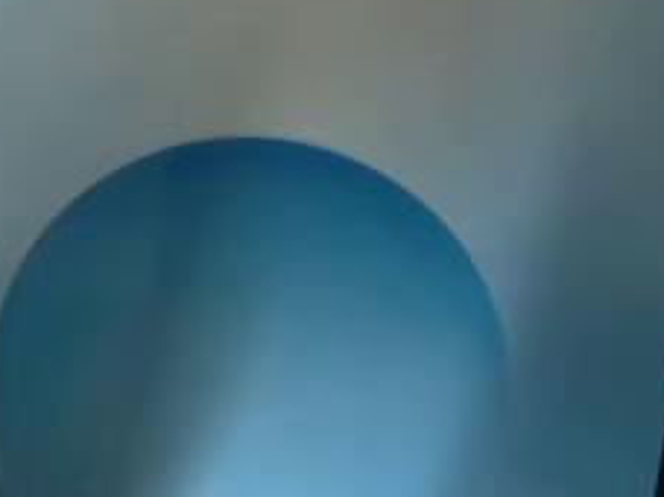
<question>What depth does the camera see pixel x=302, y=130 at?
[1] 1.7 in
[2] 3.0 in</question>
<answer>2</answer>
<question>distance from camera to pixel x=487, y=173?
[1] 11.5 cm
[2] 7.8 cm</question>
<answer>2</answer>
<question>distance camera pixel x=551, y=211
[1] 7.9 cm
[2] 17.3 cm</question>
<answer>1</answer>
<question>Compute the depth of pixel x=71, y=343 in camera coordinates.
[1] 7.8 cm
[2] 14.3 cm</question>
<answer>1</answer>
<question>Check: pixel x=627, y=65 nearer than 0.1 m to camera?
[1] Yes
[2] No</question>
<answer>1</answer>
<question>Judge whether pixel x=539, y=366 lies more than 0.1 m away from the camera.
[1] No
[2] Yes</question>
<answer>1</answer>
